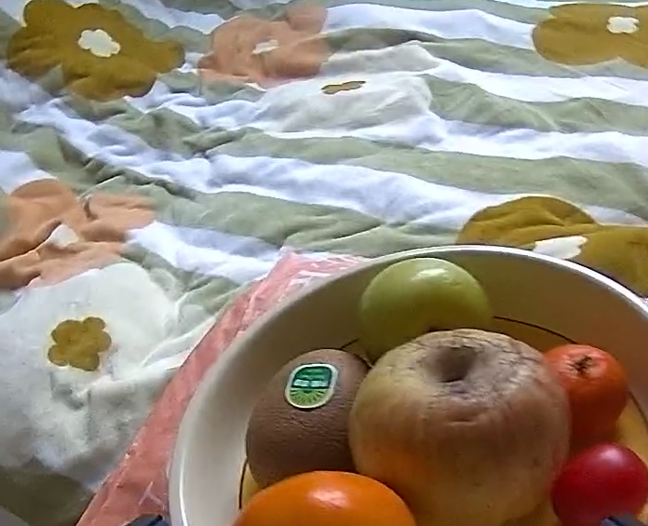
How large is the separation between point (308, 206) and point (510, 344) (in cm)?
58.2

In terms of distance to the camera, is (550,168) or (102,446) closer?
(102,446)

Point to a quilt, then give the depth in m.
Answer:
(465, 92), 0.887 m

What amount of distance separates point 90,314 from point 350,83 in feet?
1.686

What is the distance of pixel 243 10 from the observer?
131.5 centimetres

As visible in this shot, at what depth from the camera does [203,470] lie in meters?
0.257

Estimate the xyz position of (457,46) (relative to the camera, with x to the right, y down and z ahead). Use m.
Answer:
(0.191, -0.325, 0.983)

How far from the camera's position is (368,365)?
271mm

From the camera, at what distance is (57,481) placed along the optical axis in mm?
579

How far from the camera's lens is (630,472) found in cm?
20.8

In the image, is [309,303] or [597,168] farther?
[597,168]

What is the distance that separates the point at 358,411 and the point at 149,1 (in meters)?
1.306

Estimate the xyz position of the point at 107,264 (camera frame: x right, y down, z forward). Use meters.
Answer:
(-0.247, -0.002, 0.768)

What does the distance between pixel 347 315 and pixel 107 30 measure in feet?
3.489

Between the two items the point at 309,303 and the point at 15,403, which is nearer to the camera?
the point at 309,303

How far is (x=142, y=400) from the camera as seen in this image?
1.950 feet

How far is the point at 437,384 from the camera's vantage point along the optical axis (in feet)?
0.699

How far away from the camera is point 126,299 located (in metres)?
0.716
